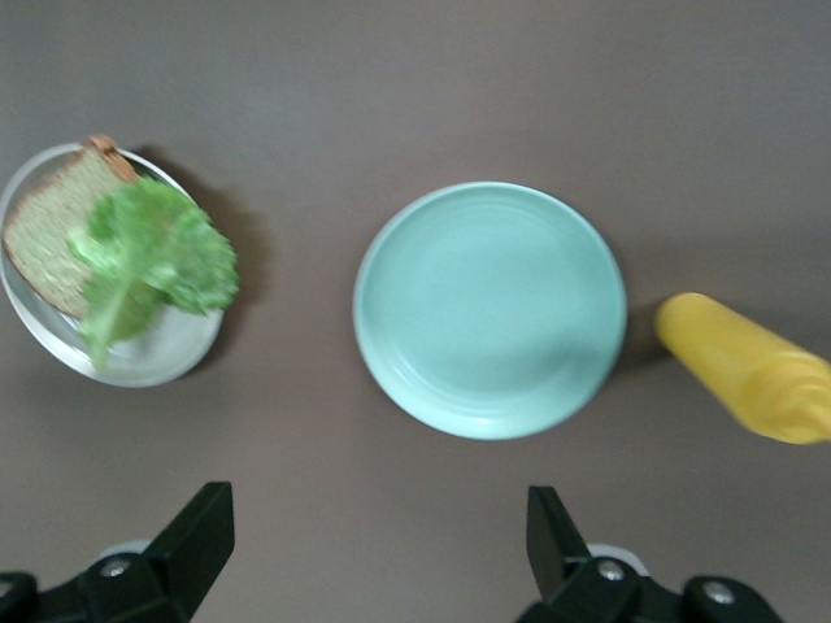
Please say which is closer to the gripper's fingertips: the mint green plate seen at (488, 310) or the lettuce leaf. Format: JSON
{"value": "mint green plate"}

Which way — right or left — should the gripper move to back off from the bread slice? Format: JSON
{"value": "right"}

From the camera's view, to reach the yellow squeeze bottle, which way must the bread slice travel horizontally? Format: JSON
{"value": "right"}

In the image, to move the bread slice to the mint green plate seen at (488, 310), is the direction down or up? Format: JSON
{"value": "down"}

